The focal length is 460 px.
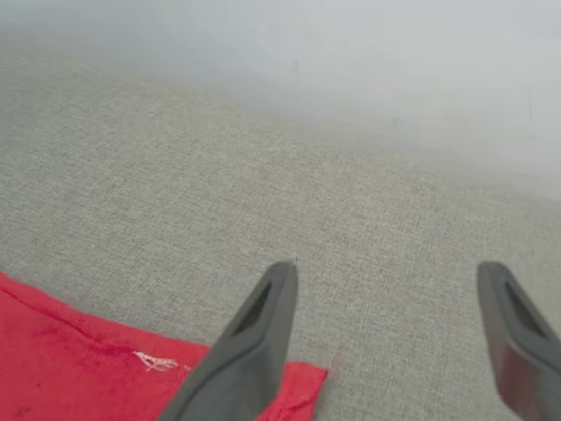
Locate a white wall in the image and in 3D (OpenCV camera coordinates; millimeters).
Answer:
[442,31], at (163, -184, 453)

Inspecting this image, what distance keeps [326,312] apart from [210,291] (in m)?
0.063

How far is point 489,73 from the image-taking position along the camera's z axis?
1.497ft

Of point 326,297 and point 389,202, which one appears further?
point 389,202

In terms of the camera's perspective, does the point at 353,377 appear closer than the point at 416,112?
Yes

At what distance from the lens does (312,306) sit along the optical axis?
24.8cm

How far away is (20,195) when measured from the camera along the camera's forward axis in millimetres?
308

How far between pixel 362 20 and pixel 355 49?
0.033m

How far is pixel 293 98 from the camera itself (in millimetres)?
584

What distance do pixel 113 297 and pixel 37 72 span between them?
0.257 meters

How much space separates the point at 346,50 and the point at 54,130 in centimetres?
30.1

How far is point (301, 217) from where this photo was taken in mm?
298

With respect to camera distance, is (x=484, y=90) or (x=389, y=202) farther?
(x=484, y=90)

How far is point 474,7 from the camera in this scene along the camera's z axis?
42.5cm

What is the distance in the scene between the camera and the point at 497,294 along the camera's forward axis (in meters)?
0.085

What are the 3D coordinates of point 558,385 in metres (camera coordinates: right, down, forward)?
(0.045, 0.029, 0.065)

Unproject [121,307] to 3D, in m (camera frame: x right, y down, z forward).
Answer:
(-0.079, 0.050, 0.249)

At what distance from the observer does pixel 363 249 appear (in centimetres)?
27.9
